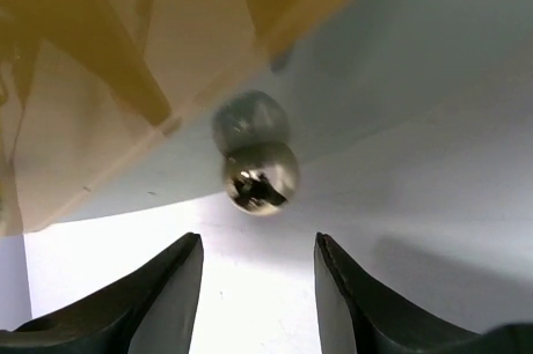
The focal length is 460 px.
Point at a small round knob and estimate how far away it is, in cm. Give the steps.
Pixel: (260, 171)
Endpoints: (224, 179), (298, 179)
Size in pixels = 298 − 224 = 74 px
Real size ≈ 2.3 cm
Depth = focal length × real size ÷ size in pixels = 460 × 2.3 ÷ 74 = 14.3 cm
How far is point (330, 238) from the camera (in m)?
0.141
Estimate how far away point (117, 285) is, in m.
0.099
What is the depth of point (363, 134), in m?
0.171
